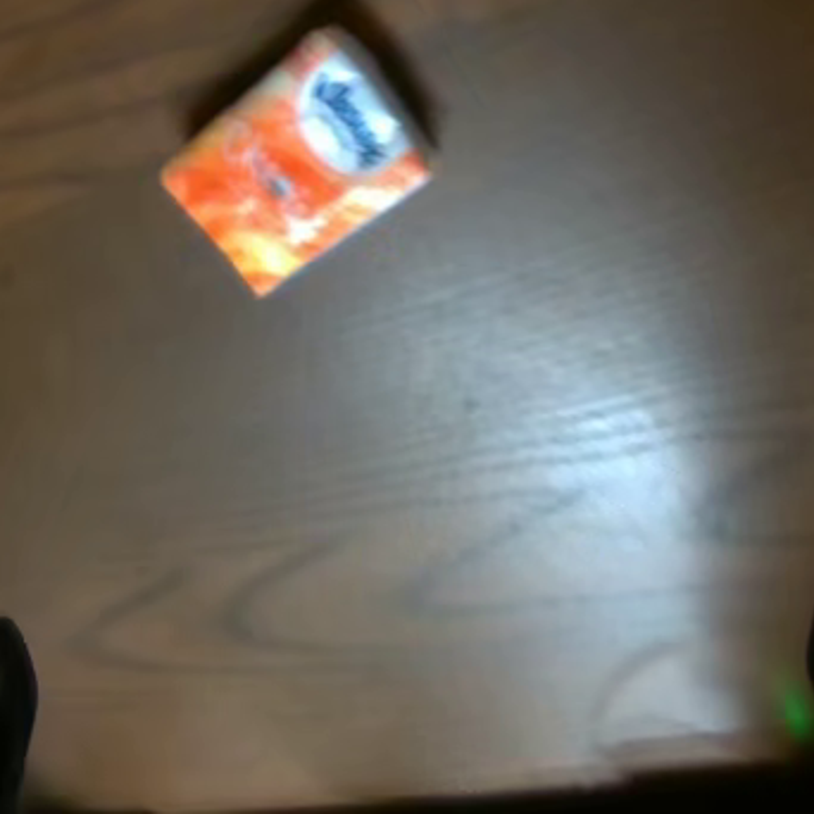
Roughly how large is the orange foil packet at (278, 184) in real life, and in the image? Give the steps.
Real span ≈ 7.3 cm
Edge pixels: (215, 239), (387, 91)
Span in pixels = √((387 − 215)² + (239 − 91)²) = 227 px
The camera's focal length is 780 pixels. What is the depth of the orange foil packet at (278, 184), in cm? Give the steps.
Distance = focal length × real span ÷ span in pixels = 780 × 7.3 ÷ 227 = 25.1 cm
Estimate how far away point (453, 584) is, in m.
0.356
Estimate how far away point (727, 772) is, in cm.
39.1
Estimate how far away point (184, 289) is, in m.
0.301
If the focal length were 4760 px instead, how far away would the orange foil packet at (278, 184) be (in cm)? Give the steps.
Distance = focal length × real span ÷ span in pixels = 4760 × 7.3 ÷ 227 = 153.1 cm
